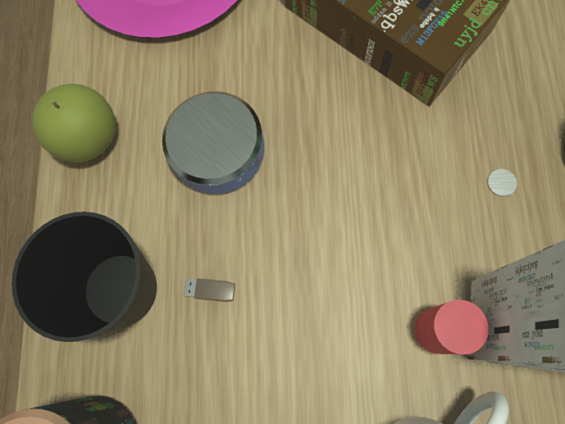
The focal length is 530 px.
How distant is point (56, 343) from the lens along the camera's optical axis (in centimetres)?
43.6

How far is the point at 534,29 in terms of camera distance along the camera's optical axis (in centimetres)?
49.0

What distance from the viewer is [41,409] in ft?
1.054

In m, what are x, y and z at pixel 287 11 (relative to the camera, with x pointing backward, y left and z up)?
(-0.507, -0.005, 0.193)

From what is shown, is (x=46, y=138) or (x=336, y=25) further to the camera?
(x=336, y=25)

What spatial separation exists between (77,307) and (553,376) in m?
0.378

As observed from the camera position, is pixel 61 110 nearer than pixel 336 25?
Yes

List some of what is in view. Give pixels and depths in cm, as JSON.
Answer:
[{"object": "box", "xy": [549, 309], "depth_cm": 28.6}, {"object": "can", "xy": [214, 142], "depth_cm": 43.8}, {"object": "cup", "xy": [81, 278], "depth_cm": 43.5}]

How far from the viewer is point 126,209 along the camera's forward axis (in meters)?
0.463

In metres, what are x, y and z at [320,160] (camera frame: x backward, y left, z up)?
(-0.467, -0.033, 0.046)

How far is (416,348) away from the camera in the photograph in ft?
1.386

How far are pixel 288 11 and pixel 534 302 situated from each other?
34.7 cm

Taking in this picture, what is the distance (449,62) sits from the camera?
1.379 ft

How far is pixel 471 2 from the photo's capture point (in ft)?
1.422

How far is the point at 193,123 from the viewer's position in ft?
1.454

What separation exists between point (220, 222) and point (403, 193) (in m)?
0.160

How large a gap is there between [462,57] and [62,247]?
35.2 cm
